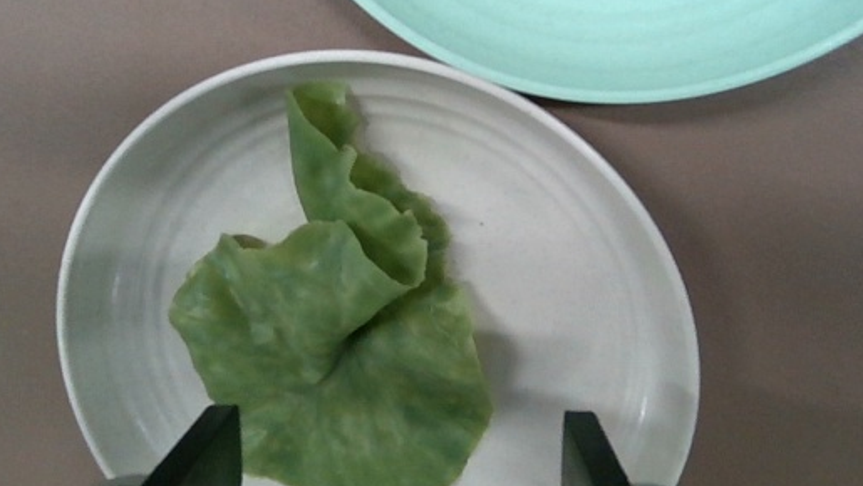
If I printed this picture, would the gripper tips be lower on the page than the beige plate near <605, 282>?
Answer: yes
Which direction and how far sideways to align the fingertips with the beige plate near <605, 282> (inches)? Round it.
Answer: right by 2 in
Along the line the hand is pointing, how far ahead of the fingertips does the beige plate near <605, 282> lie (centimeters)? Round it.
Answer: around 3 cm
